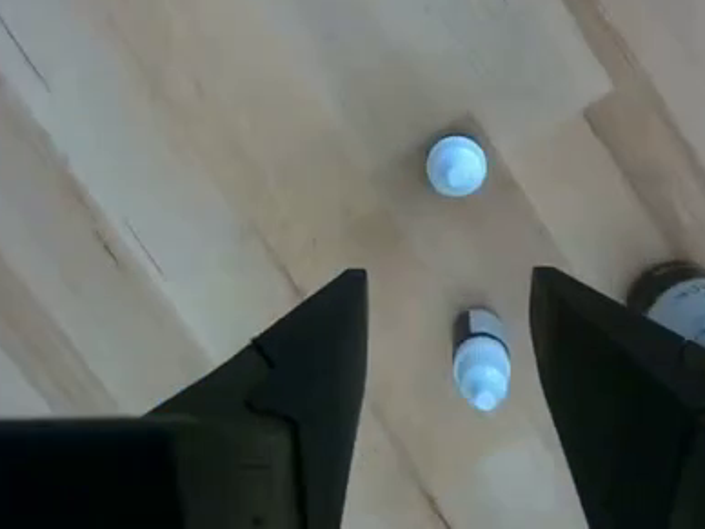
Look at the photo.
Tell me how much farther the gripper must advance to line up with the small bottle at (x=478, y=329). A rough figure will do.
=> around 0.08 m
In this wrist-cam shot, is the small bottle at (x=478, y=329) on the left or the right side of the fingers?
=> right
